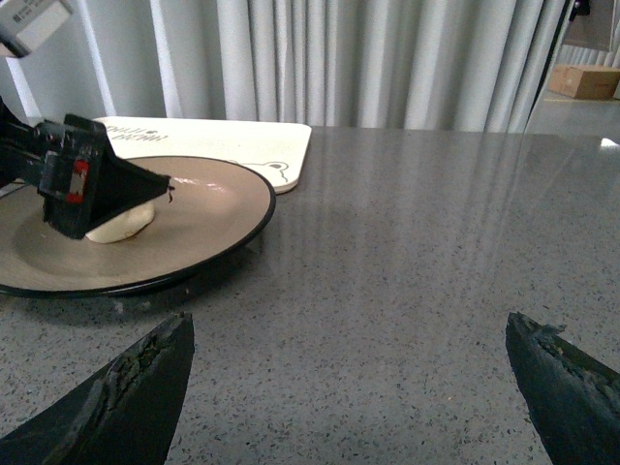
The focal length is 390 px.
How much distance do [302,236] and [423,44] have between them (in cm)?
47.4

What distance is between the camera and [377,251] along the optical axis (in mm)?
346

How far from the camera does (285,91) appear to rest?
68.0cm

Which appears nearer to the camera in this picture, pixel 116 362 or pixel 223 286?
pixel 116 362

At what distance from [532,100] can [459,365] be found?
62.3 cm

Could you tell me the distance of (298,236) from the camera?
0.365m

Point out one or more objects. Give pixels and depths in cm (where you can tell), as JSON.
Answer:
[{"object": "cardboard box", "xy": [586, 82]}, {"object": "plate", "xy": [209, 209], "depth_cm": 35.1}, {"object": "grey speckled table", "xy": [416, 243], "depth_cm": 35.9}]

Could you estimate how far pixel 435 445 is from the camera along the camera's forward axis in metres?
0.189

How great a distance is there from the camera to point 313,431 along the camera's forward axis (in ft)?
0.639

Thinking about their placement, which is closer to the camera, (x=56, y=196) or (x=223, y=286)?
(x=56, y=196)

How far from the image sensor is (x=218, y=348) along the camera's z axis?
0.791 feet

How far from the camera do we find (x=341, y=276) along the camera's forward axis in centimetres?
31.0

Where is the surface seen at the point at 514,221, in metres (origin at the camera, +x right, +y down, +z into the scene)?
(0.214, -0.017, 0.401)

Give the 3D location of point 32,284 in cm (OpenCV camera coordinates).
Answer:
(-15.7, 2.6, 21.5)

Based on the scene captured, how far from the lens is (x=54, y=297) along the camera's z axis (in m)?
0.204

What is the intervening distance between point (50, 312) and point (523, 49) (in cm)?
73.1

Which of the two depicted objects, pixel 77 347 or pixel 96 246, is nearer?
pixel 77 347

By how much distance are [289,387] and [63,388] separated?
0.126 meters
